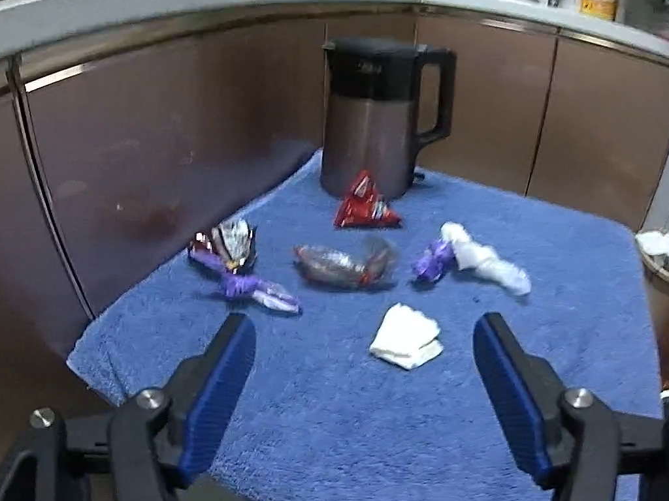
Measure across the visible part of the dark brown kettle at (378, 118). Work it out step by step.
True size ≈ 19.5 cm
Opposite edges: (327, 116), (451, 122)
Apparent size = √((451 - 327)² + (122 - 116)²) = 124 px
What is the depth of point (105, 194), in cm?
36.0
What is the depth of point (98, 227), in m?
0.36
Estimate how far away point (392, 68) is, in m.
0.53
